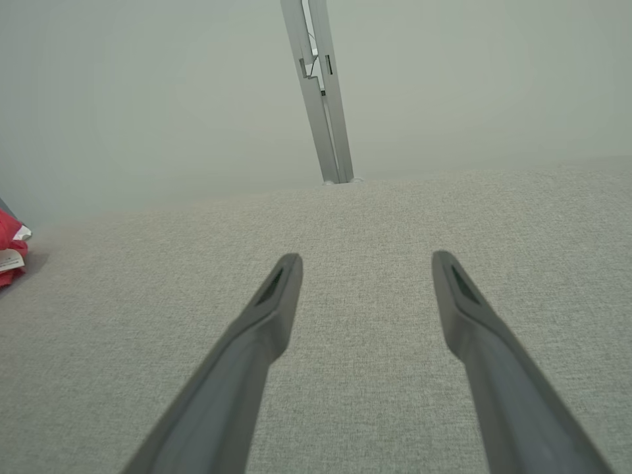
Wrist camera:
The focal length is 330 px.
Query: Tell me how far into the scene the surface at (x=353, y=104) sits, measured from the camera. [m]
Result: The surface at (x=353, y=104) sits about 0.671 m away.
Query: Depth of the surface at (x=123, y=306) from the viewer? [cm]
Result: I'd estimate 32.4 cm.
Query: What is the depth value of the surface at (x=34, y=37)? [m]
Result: Maybe 0.717 m.
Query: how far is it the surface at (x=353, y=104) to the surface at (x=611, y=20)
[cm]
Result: Looks like 48.4 cm.
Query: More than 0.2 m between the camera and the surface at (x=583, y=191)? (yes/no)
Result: Yes.
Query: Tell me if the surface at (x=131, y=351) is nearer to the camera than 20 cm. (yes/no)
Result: No.
